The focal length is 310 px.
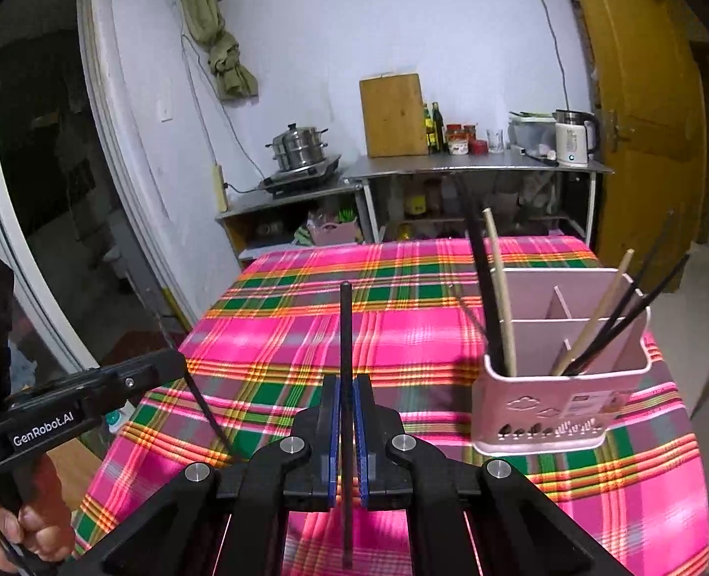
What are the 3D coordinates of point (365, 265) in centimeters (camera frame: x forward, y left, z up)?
(58.5, -2.2, 4.2)

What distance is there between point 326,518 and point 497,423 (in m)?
0.171

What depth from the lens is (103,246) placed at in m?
2.282

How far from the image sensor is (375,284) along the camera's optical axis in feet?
1.678

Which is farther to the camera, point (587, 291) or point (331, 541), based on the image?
point (587, 291)

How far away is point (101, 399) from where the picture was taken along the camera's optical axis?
9.3 cm

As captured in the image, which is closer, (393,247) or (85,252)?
(393,247)

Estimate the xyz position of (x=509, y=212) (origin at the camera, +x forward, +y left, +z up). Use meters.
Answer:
(1.391, -0.792, 0.396)

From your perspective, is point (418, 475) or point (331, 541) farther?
point (331, 541)

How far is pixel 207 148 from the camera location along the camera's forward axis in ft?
4.188

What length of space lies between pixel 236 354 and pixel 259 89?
1.636m

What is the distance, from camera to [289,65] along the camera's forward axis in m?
1.334

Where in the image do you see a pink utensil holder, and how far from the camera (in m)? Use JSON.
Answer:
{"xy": [563, 401], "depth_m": 0.181}

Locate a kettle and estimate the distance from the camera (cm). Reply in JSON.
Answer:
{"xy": [573, 138], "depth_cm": 87.4}

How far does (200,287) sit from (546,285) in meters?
1.447

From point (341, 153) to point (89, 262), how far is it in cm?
271.7

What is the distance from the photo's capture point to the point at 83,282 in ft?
7.143

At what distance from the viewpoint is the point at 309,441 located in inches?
3.13

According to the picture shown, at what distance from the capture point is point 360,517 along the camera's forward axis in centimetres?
21.0
